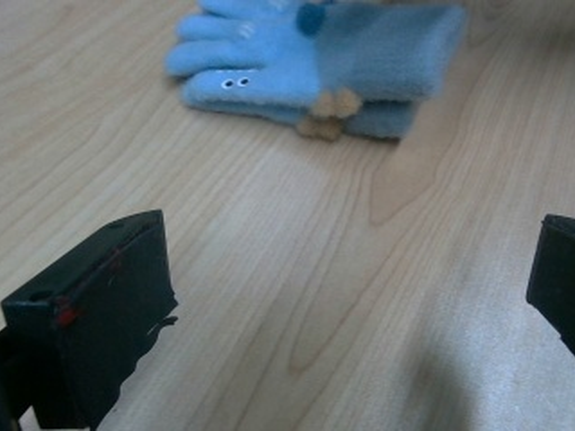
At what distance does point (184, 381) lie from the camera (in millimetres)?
116

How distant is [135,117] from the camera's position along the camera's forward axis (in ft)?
0.60

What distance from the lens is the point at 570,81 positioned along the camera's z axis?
0.602 feet

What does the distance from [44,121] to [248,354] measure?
0.480 ft

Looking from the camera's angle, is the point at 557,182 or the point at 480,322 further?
the point at 557,182

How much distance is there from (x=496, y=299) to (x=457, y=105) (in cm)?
9.6

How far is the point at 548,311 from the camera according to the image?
0.271ft

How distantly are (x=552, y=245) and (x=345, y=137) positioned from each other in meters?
0.10

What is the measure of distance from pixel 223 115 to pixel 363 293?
0.342ft

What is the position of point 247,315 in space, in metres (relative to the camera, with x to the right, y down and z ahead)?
(-0.013, 0.032, 0.127)

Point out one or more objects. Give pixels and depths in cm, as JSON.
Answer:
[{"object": "glove", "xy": [327, 58], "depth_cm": 16.1}]

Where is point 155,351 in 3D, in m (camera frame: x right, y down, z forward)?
(-0.040, 0.042, 0.122)

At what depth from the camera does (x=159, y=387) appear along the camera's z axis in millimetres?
116

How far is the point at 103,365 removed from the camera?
70 mm

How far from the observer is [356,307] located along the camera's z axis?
12.5 cm

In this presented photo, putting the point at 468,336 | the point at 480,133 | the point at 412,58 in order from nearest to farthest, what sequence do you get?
the point at 468,336
the point at 412,58
the point at 480,133

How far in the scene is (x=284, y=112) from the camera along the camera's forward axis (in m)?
0.17

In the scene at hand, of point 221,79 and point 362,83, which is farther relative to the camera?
point 221,79
